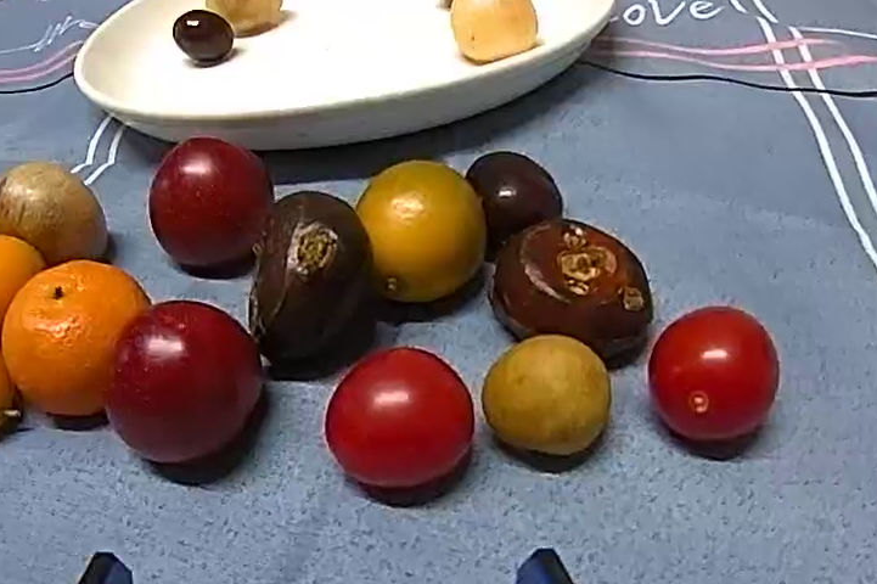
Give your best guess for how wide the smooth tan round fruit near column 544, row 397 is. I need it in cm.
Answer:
2.8 cm
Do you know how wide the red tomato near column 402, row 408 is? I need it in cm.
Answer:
3.1 cm
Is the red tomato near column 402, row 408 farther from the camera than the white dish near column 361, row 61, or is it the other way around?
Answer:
the white dish
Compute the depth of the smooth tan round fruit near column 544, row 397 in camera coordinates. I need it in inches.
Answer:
6.1 in
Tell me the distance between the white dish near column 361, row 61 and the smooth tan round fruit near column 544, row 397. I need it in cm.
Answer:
22.4 cm
